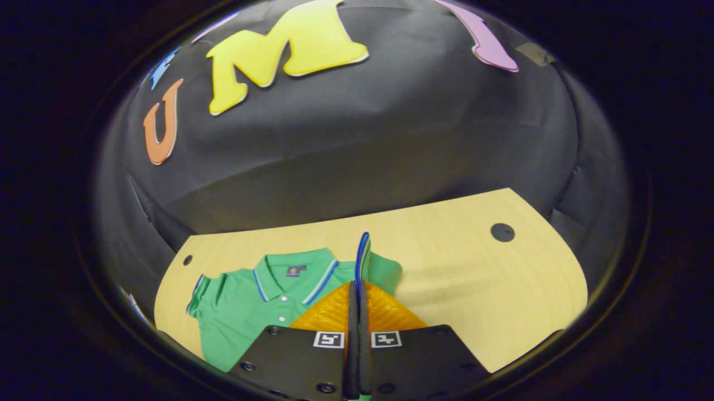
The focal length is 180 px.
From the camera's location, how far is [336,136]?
287mm

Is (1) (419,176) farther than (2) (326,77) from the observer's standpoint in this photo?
Yes

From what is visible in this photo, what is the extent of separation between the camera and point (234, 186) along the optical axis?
0.34 meters

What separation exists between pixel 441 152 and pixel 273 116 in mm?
326

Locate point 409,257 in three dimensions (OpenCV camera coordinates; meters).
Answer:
(0.086, 0.100, 0.280)

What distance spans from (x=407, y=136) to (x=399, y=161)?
0.192 feet

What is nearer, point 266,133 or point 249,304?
point 249,304

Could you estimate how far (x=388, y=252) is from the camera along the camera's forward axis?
0.30m

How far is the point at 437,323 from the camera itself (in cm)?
16.7

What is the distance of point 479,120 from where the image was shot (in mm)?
256

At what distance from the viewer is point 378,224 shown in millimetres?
369

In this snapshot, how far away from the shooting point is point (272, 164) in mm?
313

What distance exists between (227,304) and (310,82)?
1.573 ft

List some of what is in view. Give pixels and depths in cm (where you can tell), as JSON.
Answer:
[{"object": "green shirt", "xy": [245, 312], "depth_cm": 20.7}, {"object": "blue-striped cuff", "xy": [362, 253]}, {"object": "wooden table", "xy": [446, 262], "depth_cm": 25.2}]

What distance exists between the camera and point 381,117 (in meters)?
0.27

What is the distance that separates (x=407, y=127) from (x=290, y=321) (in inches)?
15.80

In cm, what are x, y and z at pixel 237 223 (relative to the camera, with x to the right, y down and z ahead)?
(-33.1, 5.6, 41.0)
